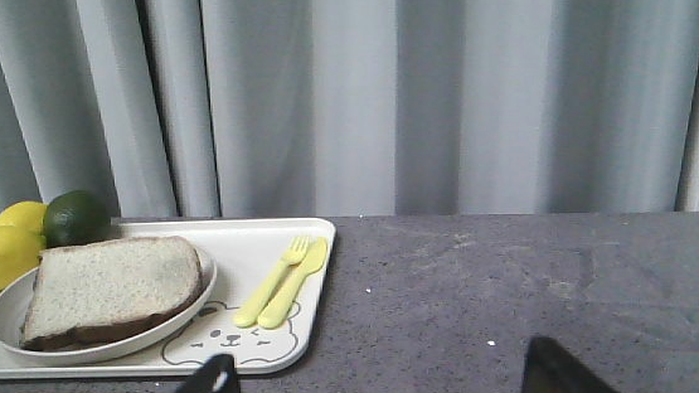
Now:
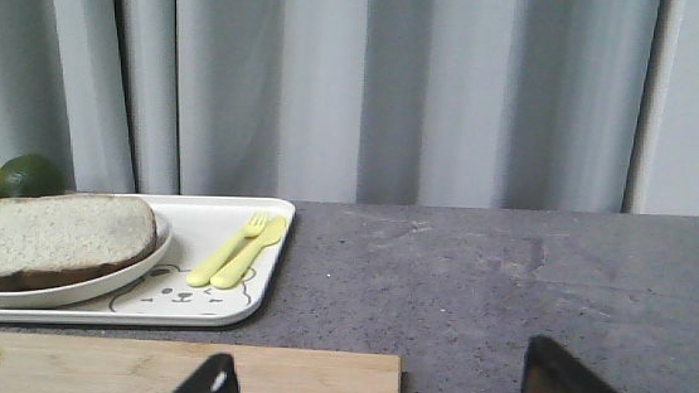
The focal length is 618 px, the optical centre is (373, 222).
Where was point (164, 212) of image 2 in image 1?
[206, 244]
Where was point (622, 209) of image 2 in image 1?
[676, 205]
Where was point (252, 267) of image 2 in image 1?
[297, 301]
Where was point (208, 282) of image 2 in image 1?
[255, 322]
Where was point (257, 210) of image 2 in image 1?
[298, 233]
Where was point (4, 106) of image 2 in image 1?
[44, 139]
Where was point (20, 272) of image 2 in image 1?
[74, 329]
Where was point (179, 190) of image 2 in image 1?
[220, 211]
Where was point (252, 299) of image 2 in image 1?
[299, 340]
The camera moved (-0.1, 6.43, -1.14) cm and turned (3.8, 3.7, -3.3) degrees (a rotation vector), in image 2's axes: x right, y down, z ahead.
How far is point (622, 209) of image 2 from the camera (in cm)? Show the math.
Match in image 1: (676, 205)
Lens distortion: small
With the camera's turn undone = (676, 205) rotated by (-3.8, -3.7, 3.3) degrees = (628, 262)
Shift in y = 262 - 209 = 53 px
Pixels from centre = 262 - 222 = 40 px
Depth = (focal length · move down - pixels from centre · move ahead) / shift = (618 · 6.43 - 40 · (-1.14)) / 53 = (3973.74 - (-45.6)) / 53 = 4019.34 / 53 = 75.8 cm
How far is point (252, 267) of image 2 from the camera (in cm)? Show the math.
Match in image 1: (297, 301)
Lens distortion: small
With the camera's turn undone = (297, 301) rotated by (-3.8, -3.7, 3.3) degrees = (249, 338)
Shift in y = 338 - 267 = 71 px
Pixels from centre = 338 - 222 = 116 px
Depth = (focal length · move down - pixels from centre · move ahead) / shift = (618 · 6.43 - 116 · (-1.14)) / 71 = (3973.74 - (-132.24)) / 71 = 4105.98 / 71 = 57.8 cm
